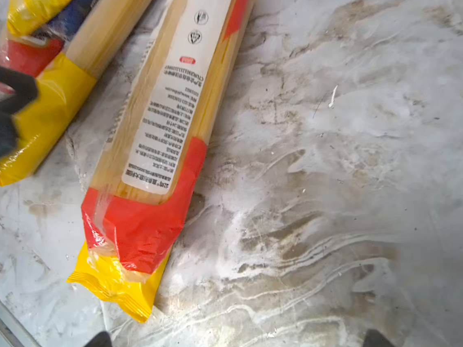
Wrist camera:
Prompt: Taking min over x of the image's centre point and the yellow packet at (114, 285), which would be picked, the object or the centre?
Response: The object.

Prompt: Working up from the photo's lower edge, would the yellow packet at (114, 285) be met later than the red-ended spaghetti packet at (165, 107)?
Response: No.

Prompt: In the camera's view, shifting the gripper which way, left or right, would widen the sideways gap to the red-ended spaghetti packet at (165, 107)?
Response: Right.

